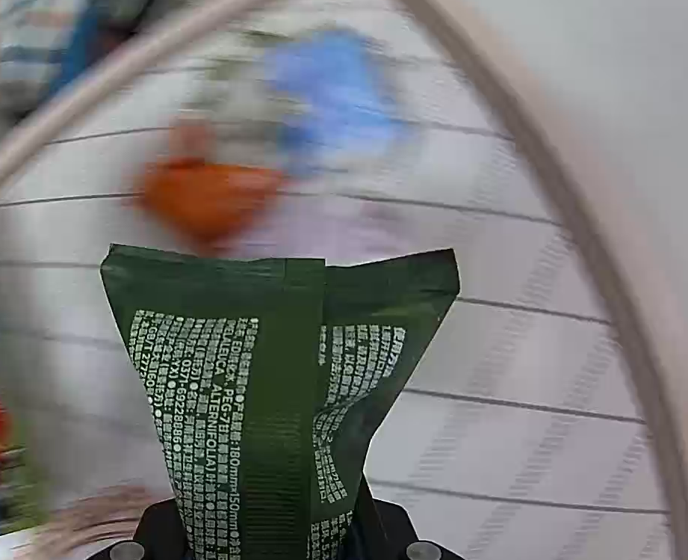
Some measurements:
### Nearer to camera: the dark green pack at column 269, row 408, or the surface at column 517, row 102?
[A] the dark green pack at column 269, row 408
[B] the surface at column 517, row 102
[A]

### Depth of the surface at column 655, row 224 from the viewer?
[A] 23.8 cm
[B] 15.1 cm
[A]

### What is the depth value of the surface at column 618, row 353?
[A] 10.4 cm
[B] 22.8 cm
[C] 4.7 cm
[B]

### Can you tell how far the surface at column 614, row 557 is from the camera?
[A] 10.1 cm
[B] 20.3 cm
[B]

### Please compute the straight-line distance between the dark green pack at column 269, row 408 and the surface at column 614, row 557.
[A] 26.0 cm
[B] 14.8 cm
[A]

### Is the surface at column 345, row 14 more distant from the camera than 50 cm?
[A] Yes
[B] No
[B]

